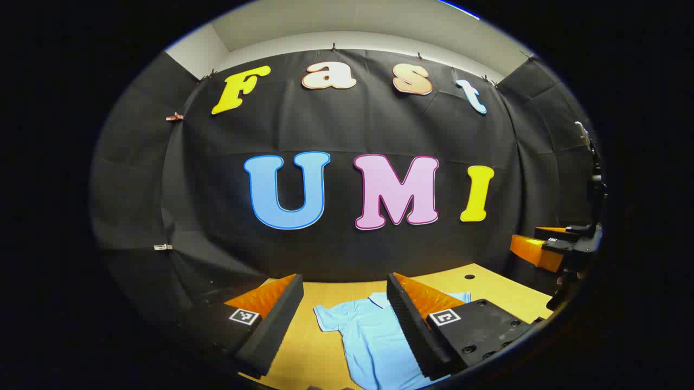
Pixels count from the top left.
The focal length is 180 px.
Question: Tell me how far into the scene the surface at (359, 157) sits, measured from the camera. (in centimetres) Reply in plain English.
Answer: Roughly 62.5 cm.

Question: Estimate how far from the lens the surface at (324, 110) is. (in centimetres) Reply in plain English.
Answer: Close to 60.8 cm.

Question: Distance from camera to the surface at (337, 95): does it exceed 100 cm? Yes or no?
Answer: no

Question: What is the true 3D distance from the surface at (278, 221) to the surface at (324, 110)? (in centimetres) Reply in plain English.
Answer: roughly 52.1 cm

